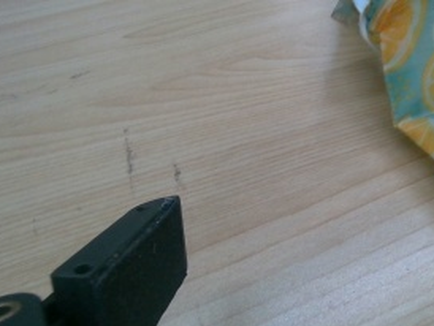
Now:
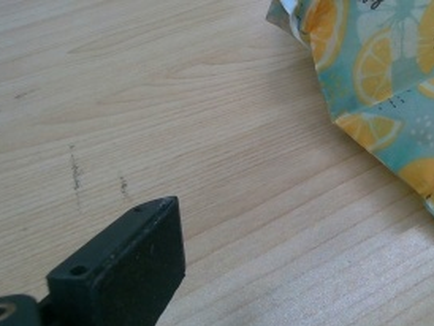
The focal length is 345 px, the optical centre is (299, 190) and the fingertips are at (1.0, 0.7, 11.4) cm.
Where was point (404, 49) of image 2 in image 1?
out of view
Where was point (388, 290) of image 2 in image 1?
out of view
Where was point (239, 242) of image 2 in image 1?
[295, 240]
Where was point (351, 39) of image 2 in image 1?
[425, 42]
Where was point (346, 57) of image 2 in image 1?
[417, 60]
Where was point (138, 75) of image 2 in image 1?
[192, 64]
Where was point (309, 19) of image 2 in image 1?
[381, 19]
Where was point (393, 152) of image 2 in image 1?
out of view
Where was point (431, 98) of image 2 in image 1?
out of view
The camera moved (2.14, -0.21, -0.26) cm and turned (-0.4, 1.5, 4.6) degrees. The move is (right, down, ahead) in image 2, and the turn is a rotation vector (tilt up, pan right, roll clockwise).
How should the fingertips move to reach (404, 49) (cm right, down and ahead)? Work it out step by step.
In image 1: out of view, so can't triangulate
Estimated depth ≈ 14.3 cm
Right of the camera = (x - centre x) · depth / focal length = (404 - 299) · 14.3 / 345 = 4.4 cm
Down from the camera = (y - centre y) · depth / focal length = (49 - 190) · 14.3 / 345 = -5.8 cm
Offset = (right, down, depth) - fingertips = (4.4, -5.8, 14.3) - (1.0, 0.7, 11.4) = (3.4, -6.5, 2.9) cm
Between the fingers? no
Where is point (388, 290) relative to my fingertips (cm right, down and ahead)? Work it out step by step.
In image 1: out of view, so can't triangulate
Estimated depth ≈ 13.3 cm
Right of the camera = (x - centre x) · depth / focal length = (388 - 299) · 13.3 / 345 = 3.4 cm
Down from the camera = (y - centre y) · depth / focal length = (290 - 190) · 13.3 / 345 = 3.9 cm
Offset = (right, down, depth) - fingertips = (3.4, 3.9, 13.3) - (1.0, 0.7, 11.4) = (2.4, 3.2, 1.9) cm
Between the fingers? no
